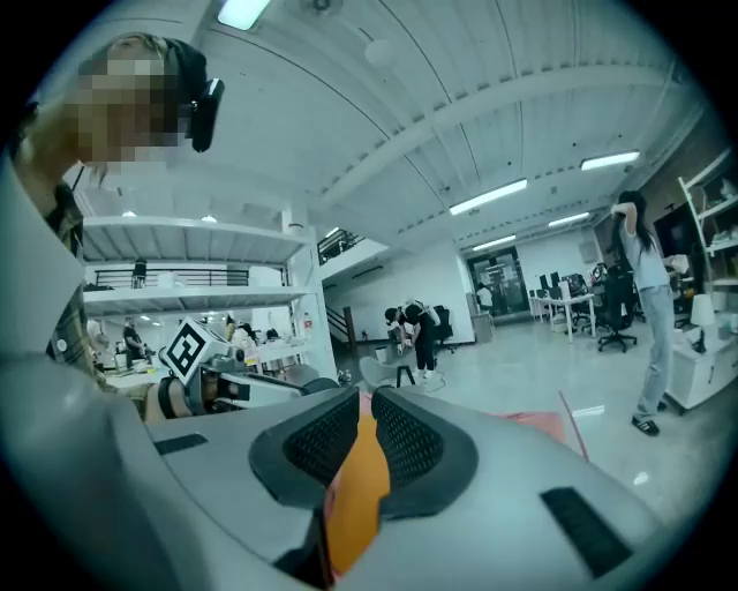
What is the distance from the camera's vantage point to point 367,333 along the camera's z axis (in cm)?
523.2

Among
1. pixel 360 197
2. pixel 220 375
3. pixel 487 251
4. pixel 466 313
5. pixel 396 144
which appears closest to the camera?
pixel 220 375

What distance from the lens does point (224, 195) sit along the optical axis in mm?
1359

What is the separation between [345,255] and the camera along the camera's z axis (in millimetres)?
4697

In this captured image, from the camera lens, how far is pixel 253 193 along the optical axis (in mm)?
1494

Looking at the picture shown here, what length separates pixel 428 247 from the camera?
14.468 ft

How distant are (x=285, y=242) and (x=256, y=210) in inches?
76.05

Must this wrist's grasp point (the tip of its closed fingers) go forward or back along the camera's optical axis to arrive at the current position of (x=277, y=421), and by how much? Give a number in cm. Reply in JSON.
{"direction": "back", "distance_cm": 4.7}

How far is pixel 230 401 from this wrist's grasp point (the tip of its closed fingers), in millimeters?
187

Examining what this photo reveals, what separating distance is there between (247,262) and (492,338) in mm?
5072

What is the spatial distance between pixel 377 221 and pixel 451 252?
219.9cm

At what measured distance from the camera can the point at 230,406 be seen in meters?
0.162

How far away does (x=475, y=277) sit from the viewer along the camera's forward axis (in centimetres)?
485.2

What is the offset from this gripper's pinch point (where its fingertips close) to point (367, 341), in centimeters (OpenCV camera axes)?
(-6.3, 117.7, 509.3)

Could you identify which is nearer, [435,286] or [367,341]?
[435,286]

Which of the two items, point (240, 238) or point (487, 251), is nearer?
point (240, 238)

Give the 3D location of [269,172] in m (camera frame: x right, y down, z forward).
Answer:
(-1.142, -1.458, 1.558)

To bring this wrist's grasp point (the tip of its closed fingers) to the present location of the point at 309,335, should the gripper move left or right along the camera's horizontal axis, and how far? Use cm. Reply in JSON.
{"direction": "left", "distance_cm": 46.7}

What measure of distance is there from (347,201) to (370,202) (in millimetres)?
374

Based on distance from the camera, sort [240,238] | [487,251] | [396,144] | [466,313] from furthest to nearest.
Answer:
[487,251] > [466,313] > [396,144] > [240,238]

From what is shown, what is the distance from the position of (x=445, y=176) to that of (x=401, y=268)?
282.2 centimetres

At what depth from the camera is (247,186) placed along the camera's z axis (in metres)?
1.441

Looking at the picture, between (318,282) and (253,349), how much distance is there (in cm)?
70.4

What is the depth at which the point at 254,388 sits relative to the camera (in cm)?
17.6

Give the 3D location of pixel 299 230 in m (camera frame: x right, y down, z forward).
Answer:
(-0.593, -0.593, 1.352)

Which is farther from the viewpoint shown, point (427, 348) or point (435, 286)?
point (435, 286)

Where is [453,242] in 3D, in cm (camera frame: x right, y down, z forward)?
(221.4, -151.6, 420.1)
